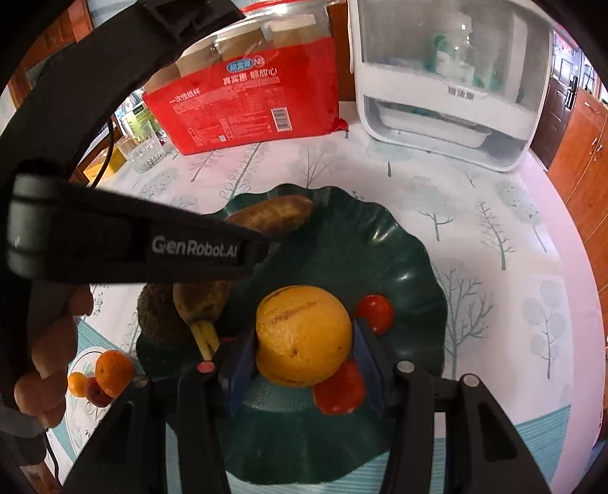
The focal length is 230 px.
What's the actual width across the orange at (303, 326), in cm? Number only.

4.6

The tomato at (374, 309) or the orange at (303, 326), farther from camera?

tomato

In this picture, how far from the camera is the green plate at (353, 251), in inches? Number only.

7.3

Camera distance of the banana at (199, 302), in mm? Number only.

113

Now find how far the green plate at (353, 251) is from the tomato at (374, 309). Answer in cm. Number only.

5.8

